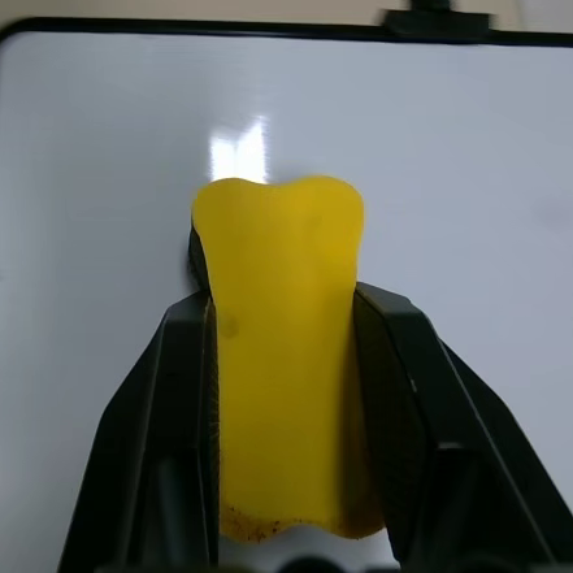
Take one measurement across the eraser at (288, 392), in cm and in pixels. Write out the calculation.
Actual size ≈ 6.2 cm
Endpoints: (276, 185), (297, 524)
Size in pixels = √((297 − 276)² + (524 − 185)²) = 340 px
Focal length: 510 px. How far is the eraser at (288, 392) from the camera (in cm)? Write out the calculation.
Distance from the camera = focal length × actual size / size in pixels = 510 × 6.2 / 340 = 9.3 cm
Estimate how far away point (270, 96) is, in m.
0.138
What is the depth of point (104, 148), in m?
0.129
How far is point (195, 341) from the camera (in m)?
0.077
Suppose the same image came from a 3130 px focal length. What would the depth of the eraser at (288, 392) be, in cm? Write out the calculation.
Distance from the camera = focal length × actual size / size in pixels = 3130 × 6.2 / 340 = 57.1 cm
